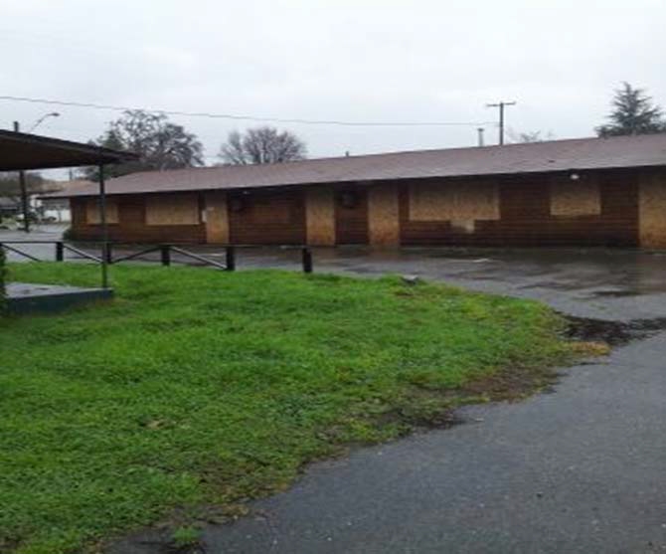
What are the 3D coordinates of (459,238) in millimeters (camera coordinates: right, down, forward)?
(4133, -1264, 28812)

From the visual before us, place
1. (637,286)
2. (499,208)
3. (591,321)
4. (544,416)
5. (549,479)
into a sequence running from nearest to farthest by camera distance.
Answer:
1. (549,479)
2. (544,416)
3. (591,321)
4. (637,286)
5. (499,208)

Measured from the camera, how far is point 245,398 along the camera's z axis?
22.7ft

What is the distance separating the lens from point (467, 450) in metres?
5.77

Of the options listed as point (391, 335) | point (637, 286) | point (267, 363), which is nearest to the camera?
point (267, 363)

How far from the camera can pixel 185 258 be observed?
1057 inches

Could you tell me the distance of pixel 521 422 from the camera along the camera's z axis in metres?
6.48

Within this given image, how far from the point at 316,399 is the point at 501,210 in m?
21.9

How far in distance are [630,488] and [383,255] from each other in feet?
71.3

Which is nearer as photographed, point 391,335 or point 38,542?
point 38,542

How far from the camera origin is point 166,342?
29.2ft

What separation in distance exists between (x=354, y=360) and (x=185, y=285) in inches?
263

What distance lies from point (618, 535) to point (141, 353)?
17.0 feet

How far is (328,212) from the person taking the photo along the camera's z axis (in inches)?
1266

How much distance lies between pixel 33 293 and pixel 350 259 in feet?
45.1

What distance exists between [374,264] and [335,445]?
17.2 m

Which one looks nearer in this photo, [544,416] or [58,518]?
[58,518]

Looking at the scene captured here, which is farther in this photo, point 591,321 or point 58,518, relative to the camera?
point 591,321

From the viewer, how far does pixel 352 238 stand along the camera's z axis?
31.6 metres

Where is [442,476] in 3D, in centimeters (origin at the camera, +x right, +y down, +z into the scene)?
(65, 118, 522)

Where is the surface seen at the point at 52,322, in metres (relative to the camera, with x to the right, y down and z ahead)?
(-3.45, 0.56, 10.86)

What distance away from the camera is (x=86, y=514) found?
4.54m

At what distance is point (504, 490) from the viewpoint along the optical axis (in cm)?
492
